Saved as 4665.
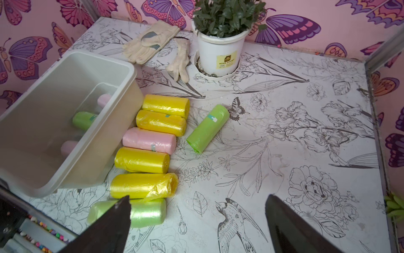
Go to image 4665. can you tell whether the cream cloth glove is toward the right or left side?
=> left
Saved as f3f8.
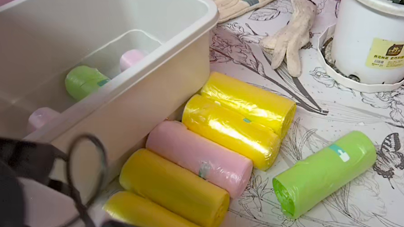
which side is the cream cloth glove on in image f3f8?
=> right
